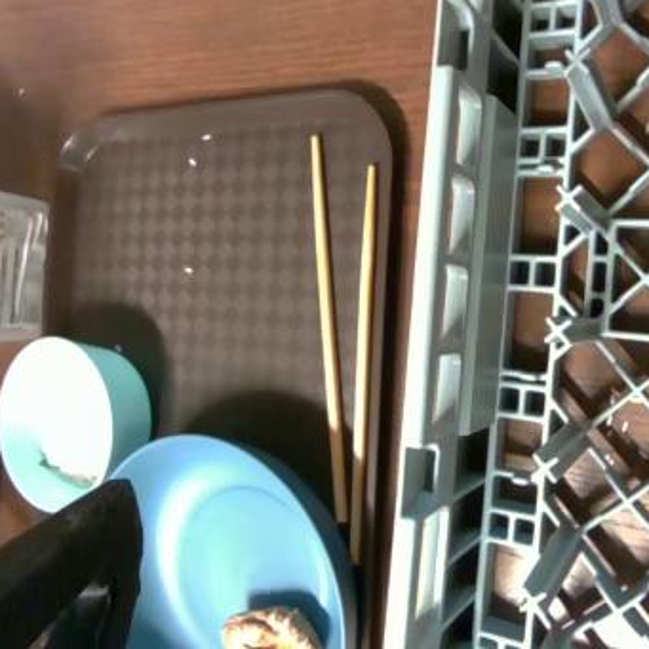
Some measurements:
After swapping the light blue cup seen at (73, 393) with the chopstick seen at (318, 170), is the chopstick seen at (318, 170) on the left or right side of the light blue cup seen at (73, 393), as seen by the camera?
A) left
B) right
A
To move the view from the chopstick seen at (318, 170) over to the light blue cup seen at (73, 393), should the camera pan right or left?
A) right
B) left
B
